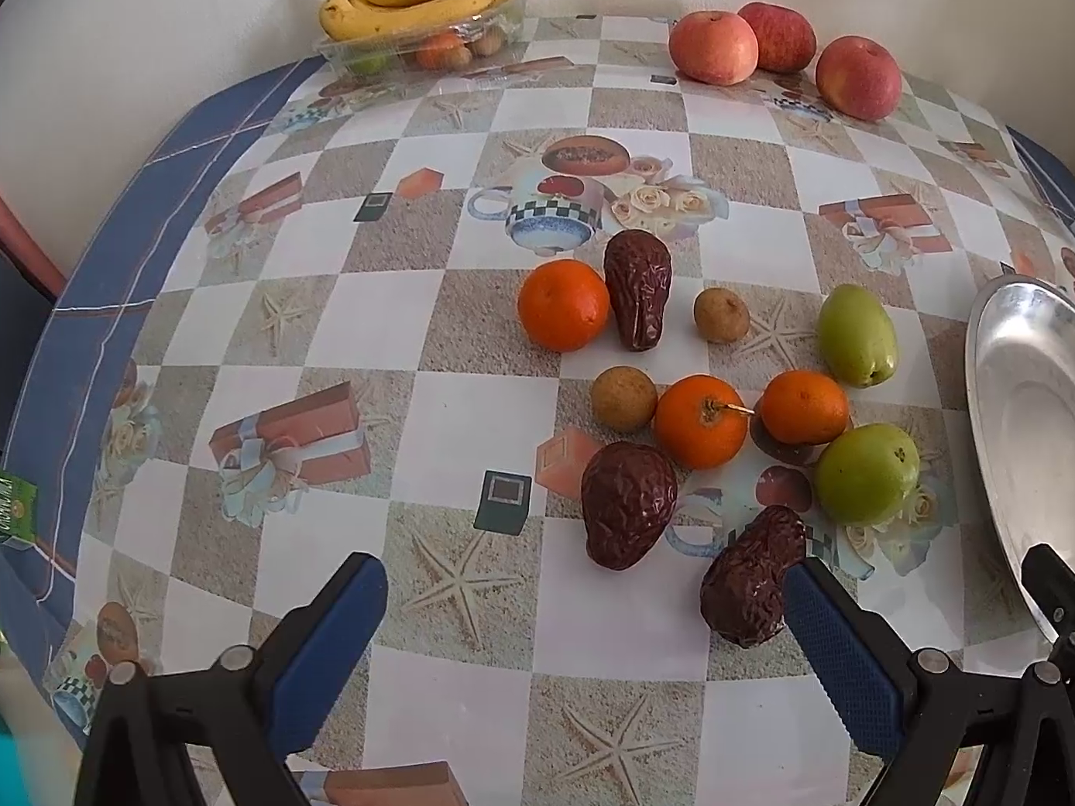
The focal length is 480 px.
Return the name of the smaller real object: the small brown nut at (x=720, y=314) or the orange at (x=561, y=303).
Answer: the small brown nut
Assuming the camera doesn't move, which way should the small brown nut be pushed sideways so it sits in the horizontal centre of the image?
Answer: left
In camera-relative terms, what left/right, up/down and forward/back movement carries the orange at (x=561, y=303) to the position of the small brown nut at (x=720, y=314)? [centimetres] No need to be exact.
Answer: right by 7 centimeters, down by 0 centimeters, forward by 1 centimeter
